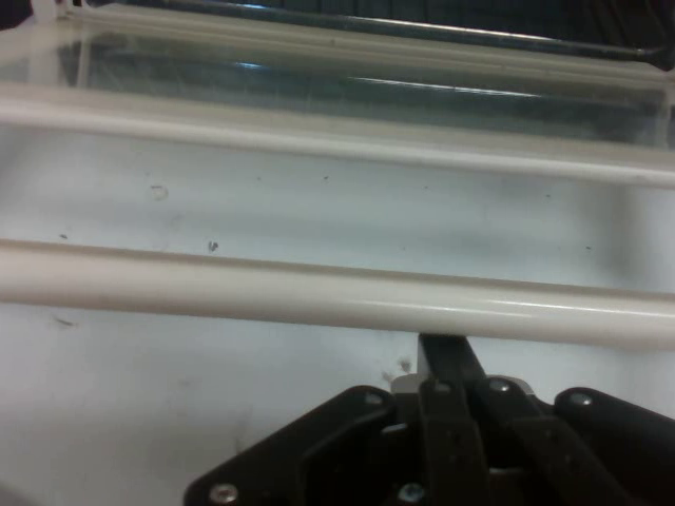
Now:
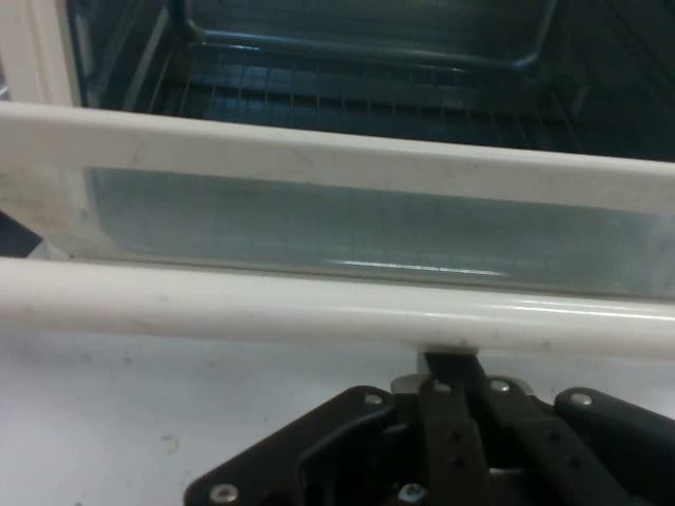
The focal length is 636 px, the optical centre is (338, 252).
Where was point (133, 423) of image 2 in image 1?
[120, 172]
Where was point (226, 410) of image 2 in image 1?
[216, 168]
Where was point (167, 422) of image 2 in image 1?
[155, 173]
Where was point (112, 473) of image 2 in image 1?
[97, 212]
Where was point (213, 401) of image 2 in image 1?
[203, 159]
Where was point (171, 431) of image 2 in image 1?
[159, 181]
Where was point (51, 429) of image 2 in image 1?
[35, 172]
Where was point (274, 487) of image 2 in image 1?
on the gripper
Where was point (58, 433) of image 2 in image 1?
[42, 176]
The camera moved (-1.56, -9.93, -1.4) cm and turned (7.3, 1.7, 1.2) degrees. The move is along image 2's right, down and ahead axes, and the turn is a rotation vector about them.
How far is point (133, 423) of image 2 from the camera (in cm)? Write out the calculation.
Same point in image 1: (120, 172)
Lens distortion: small
Corrected for the turn = (120, 172) rotated by (-7.3, -1.7, -1.2) degrees = (100, 258)
Shift in y = 258 - 423 = -165 px
Pixels from centre = 258 - 252 = 6 px
Depth = (focal length × move down - pixels from centre × move ahead) / shift = (636 × (-9.93) - 6 × (-1.4)) / (-165) = (-6315.48 - (-8.4)) / (-165) = -6307.08 / (-165) = 38.2 cm
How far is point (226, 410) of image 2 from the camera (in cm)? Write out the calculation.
Same point in image 1: (216, 168)
Lens distortion: small
Corrected for the turn = (216, 168) rotated by (-7.3, -1.7, -1.2) degrees = (197, 252)
Shift in y = 252 - 410 = -158 px
Pixels from centre = 252 - 252 = 0 px
Depth = (focal length × move down - pixels from centre × move ahead) / shift = (636 × (-9.93) - 0 × (-1.4)) / (-158) = (-6315.48 - 0) / (-158) = -6315.48 / (-158) = 40.0 cm
